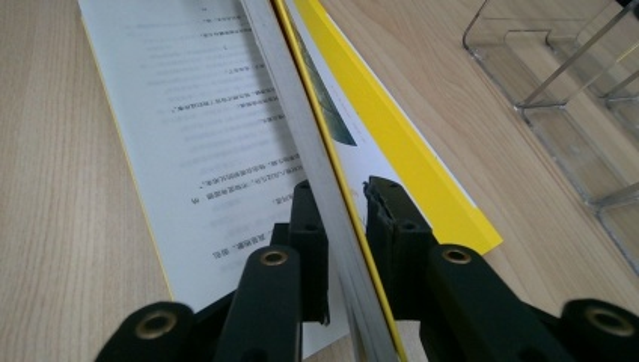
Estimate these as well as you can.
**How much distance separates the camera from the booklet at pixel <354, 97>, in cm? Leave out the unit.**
20.7

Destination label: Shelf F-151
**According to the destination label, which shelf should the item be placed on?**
The item should be placed on shelf F-151.

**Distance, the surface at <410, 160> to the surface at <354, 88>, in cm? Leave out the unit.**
6.0

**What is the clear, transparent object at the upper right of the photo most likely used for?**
Holding or organising items

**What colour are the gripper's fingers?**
The gripper's fingers are black.

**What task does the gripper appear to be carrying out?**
Handling the pages of a book

